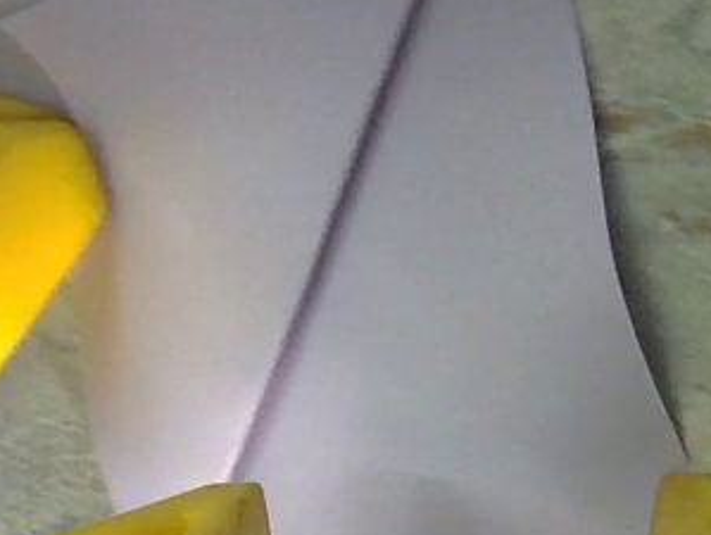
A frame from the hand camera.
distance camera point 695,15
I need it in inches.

about 2.8in

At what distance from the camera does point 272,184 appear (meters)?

about 0.114m

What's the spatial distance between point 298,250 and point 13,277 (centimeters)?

about 3.7cm

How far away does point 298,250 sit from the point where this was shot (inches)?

about 4.5in

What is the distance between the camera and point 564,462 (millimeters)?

about 100mm

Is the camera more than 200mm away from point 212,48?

no

